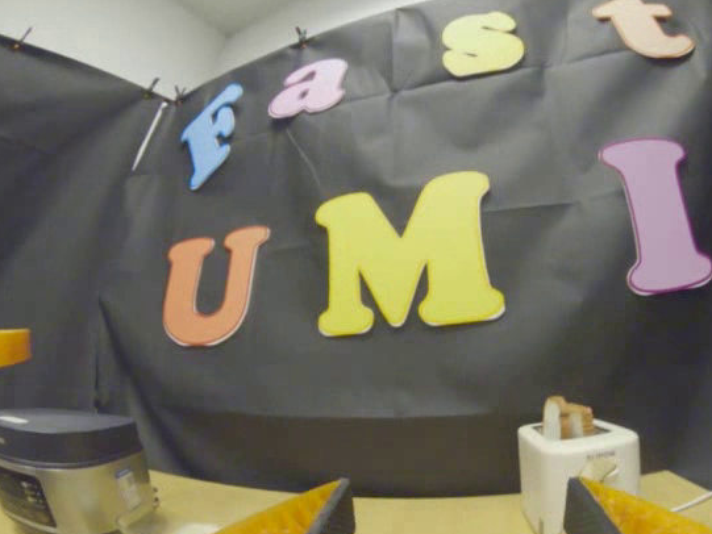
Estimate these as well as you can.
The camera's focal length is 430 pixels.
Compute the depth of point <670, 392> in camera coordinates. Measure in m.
0.526
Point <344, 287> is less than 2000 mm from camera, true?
yep
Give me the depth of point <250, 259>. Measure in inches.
38.4
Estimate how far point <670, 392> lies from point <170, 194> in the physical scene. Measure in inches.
54.0
